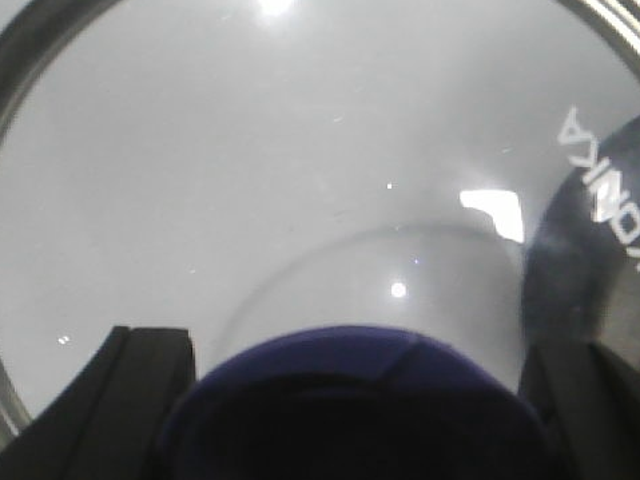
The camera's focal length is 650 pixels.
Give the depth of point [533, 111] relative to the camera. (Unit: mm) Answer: Approximately 258 mm.
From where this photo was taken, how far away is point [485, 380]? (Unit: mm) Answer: Approximately 88 mm.
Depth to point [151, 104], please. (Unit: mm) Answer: Approximately 257 mm.
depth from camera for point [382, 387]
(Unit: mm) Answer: Approximately 88 mm.
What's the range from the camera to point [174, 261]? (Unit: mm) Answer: Approximately 268 mm.
